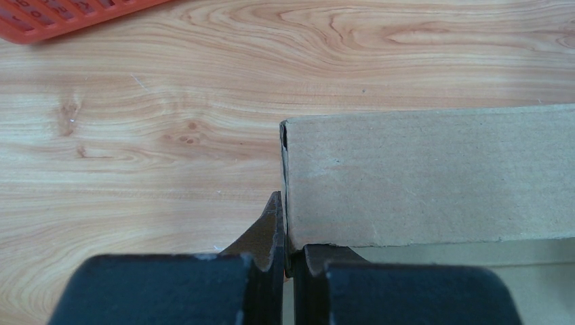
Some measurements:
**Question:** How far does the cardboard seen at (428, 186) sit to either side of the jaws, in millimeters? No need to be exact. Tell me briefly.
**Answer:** For the cardboard seen at (428, 186): 47 mm right.

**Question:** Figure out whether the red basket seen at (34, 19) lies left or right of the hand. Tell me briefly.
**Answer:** From what I can see, left.

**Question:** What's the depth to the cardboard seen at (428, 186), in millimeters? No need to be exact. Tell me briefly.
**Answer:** It's roughly 98 mm from the lens.

